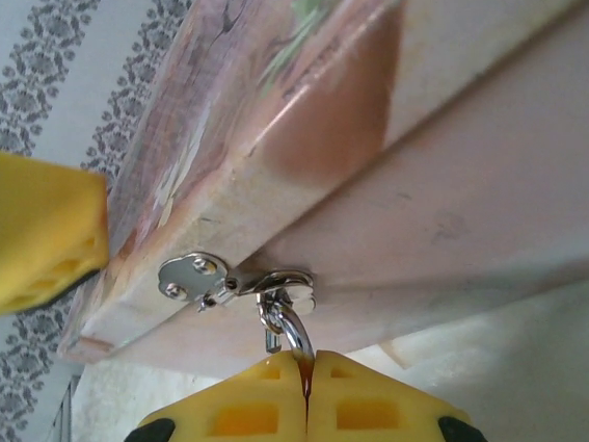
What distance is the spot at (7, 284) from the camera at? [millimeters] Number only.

128

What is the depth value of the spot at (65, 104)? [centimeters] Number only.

60.2

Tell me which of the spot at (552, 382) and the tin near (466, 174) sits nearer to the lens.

tin near (466, 174)

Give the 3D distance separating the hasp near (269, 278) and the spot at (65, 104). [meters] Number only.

0.636

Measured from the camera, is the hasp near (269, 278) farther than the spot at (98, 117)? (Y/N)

N

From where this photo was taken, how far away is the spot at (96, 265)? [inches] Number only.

5.2

